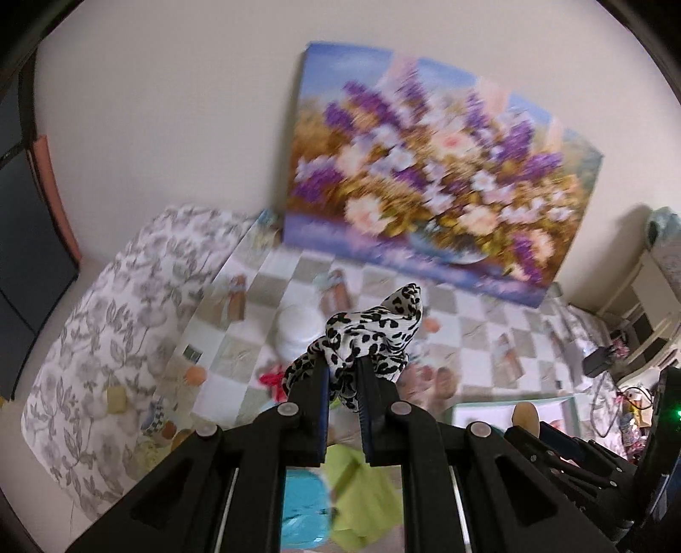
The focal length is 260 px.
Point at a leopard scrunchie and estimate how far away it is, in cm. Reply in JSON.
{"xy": [370, 336], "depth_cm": 11.4}
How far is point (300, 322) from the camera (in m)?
0.283
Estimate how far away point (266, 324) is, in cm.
39.2
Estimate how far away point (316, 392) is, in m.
0.085
